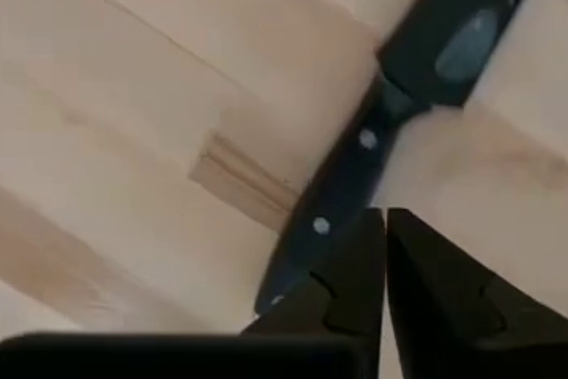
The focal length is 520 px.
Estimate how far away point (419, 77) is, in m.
0.18
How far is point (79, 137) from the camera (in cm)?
21.2
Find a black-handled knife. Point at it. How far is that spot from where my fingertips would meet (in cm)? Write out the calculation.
Where the fingertips would meet: pixel (388, 226), depth ~ 10.9 cm
Black-handled knife: pixel (437, 50), depth ~ 17.5 cm
Forward = object depth - fingertip depth = 17.5 - 10.9 = 6.6 cm
Right of the fingertips ~ 2.3 cm
Down from the fingertips ~ -4.8 cm
Distance = sqrt(forward**2 + right**2 + down**2) = sqrt(6.6**2 + 2.3**2 + (-4.8)**2) = 8.5 cm
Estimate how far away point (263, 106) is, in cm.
20.0
